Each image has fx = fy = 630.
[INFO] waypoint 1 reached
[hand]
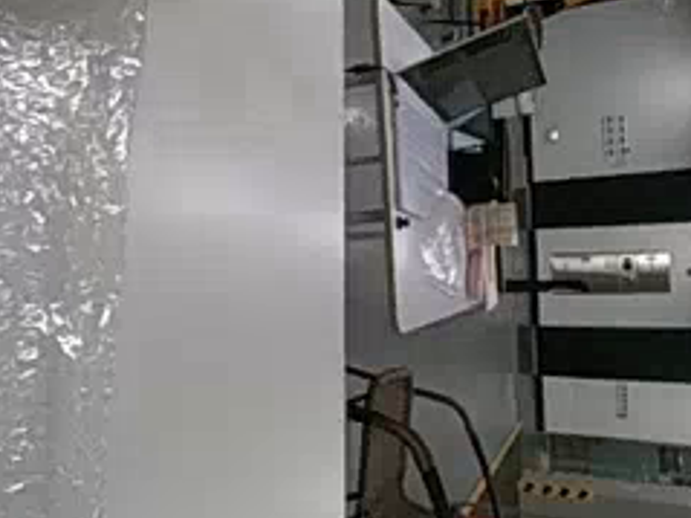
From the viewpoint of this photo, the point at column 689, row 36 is 898 centimetres away.
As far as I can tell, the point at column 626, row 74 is 930 centimetres from the camera.
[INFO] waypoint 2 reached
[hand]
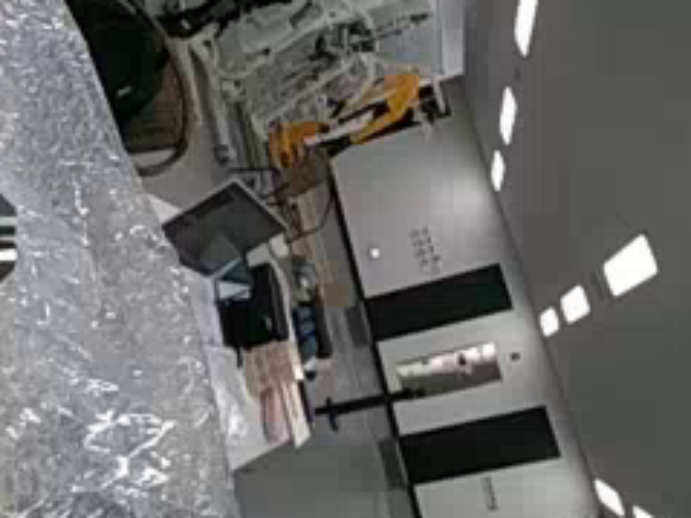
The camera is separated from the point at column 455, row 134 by 1031 centimetres.
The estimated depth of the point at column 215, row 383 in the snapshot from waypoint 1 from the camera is 37 centimetres.
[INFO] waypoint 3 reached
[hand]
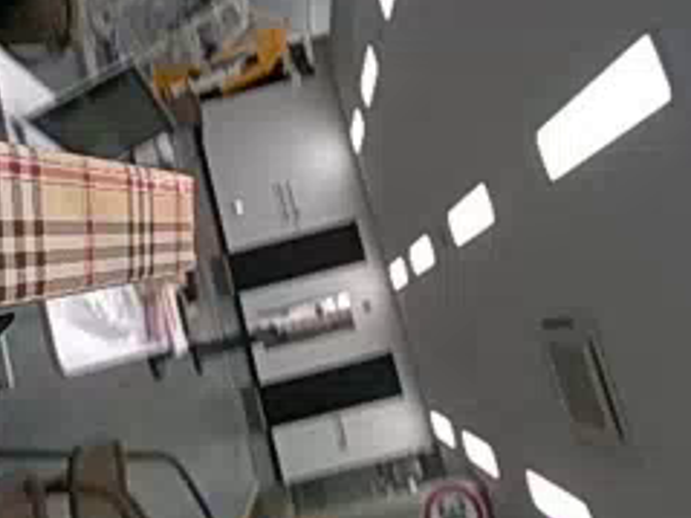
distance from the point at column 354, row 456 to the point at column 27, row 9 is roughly 956 centimetres
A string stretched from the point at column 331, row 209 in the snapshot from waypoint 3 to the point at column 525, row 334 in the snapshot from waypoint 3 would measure 503 centimetres.
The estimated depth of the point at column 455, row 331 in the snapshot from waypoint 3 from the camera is 708 centimetres.
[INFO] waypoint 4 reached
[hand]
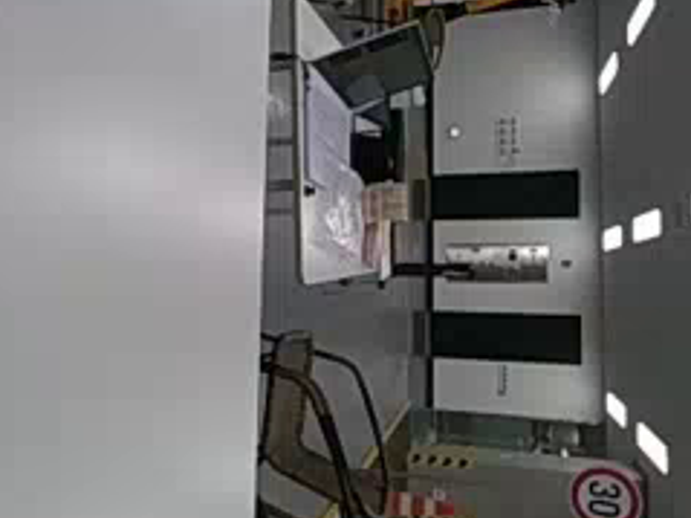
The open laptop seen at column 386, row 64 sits 137 centimetres from the camera.
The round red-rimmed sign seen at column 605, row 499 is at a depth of 455 centimetres.
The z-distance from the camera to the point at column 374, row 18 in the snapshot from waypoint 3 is 683 centimetres.
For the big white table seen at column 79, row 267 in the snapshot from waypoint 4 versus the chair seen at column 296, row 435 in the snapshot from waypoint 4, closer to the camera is the big white table.
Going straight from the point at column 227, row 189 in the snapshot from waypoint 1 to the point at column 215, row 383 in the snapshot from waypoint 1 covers 12 centimetres.
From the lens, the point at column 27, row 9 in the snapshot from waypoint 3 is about 131 centimetres away.
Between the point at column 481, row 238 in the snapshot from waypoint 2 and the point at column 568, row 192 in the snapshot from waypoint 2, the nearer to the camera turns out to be the point at column 568, row 192 in the snapshot from waypoint 2.
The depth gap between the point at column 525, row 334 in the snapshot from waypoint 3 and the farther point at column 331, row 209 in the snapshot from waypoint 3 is 459 centimetres.
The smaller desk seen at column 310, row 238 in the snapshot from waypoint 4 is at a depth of 131 centimetres.
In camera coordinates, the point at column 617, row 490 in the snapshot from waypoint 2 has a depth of 792 centimetres.
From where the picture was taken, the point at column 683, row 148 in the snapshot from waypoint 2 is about 366 centimetres away.
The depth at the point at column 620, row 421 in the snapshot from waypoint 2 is 685 centimetres.
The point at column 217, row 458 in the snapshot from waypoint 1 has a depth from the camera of 38 centimetres.
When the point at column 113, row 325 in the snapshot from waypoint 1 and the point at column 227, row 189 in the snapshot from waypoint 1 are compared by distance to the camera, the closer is the point at column 113, row 325 in the snapshot from waypoint 1.
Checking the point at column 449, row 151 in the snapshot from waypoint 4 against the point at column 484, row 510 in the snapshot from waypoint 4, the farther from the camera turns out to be the point at column 449, row 151 in the snapshot from waypoint 4.
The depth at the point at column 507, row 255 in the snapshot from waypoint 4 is 967 centimetres.
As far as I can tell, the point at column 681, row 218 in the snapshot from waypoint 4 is 609 centimetres from the camera.
